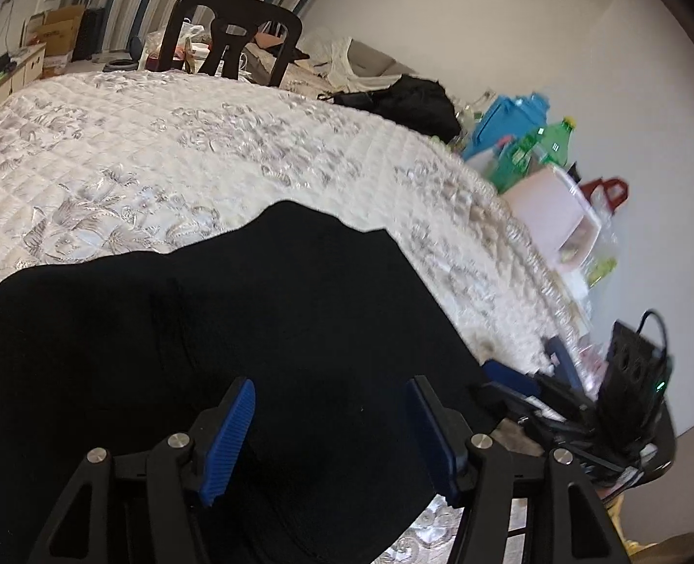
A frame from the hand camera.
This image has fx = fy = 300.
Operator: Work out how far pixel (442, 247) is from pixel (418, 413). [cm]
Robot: ~31.0 centimeters
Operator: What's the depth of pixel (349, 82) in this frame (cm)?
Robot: It's about 210.1 centimeters away.
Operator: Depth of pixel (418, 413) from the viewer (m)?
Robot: Somewhere near 0.096 meters.
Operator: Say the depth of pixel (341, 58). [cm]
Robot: I'd say 217.2 centimeters.
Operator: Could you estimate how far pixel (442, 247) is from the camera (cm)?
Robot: The camera is 37.5 centimeters from pixel (442, 247).
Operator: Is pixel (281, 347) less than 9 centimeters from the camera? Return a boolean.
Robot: false
